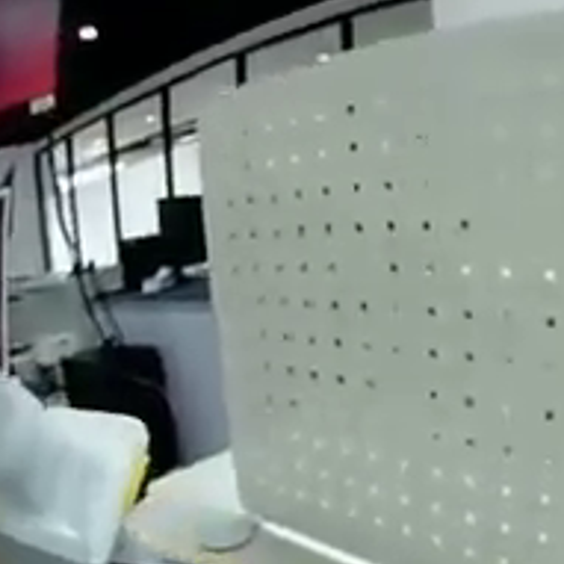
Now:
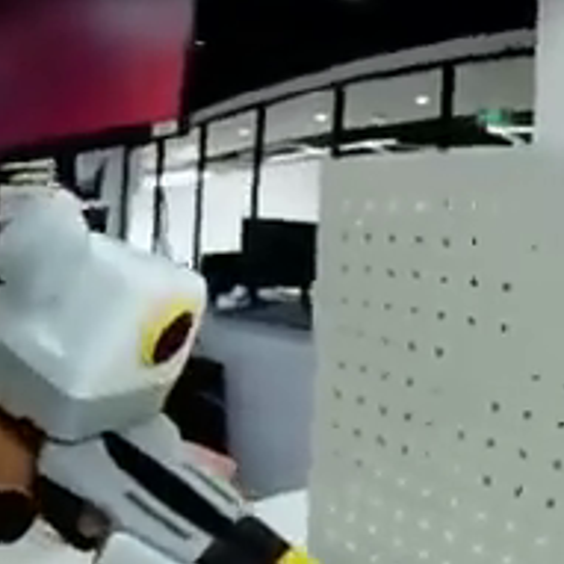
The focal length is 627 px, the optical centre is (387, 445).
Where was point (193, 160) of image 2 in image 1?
[103, 154]
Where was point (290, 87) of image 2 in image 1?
[190, 64]
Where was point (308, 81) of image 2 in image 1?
[207, 55]
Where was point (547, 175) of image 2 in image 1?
[411, 62]
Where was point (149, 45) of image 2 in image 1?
[23, 35]
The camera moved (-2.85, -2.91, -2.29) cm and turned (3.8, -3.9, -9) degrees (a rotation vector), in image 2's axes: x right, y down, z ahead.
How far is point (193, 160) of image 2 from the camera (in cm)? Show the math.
Same point in image 1: (103, 154)
Lens distortion: too large to triangulate
Depth by eye ≈ 583.8 cm
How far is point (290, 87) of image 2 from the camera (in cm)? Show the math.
Same point in image 1: (190, 64)
Lens distortion: too large to triangulate
Depth by eye ≈ 474.5 cm
